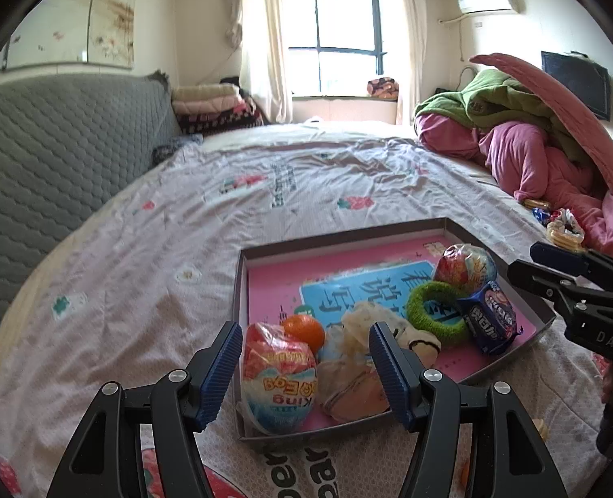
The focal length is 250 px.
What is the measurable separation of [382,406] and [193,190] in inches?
22.31

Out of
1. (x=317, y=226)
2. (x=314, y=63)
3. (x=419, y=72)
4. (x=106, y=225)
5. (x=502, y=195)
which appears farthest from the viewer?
(x=314, y=63)

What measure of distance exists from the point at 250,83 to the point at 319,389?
2670mm

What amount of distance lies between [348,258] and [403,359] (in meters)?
0.237

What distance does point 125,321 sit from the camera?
0.733 ft

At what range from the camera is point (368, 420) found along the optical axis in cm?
12.1

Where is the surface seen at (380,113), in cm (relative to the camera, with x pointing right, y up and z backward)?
(88.5, 165.0, -261.1)

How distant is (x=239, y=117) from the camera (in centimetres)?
161.2

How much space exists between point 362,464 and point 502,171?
2.558 feet

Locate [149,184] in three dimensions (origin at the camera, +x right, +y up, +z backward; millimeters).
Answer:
(-467, 199, -621)

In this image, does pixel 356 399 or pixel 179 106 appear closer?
pixel 356 399

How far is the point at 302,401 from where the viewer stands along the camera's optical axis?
0.130m

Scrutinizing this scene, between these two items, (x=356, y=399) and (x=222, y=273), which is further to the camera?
(x=222, y=273)

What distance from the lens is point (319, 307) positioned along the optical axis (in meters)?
0.249

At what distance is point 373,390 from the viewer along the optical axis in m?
0.137

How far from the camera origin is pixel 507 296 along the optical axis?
8.59 inches

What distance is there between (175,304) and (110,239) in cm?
29.6

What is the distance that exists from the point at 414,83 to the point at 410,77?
0.097 m

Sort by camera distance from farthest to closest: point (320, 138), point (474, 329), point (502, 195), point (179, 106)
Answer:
point (179, 106) > point (320, 138) > point (502, 195) > point (474, 329)

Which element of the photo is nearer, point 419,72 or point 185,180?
point 185,180

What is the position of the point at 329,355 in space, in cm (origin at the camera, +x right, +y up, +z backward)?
(1.7, -7.9, -17.5)

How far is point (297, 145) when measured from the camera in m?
0.810

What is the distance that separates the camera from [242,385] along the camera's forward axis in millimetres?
139
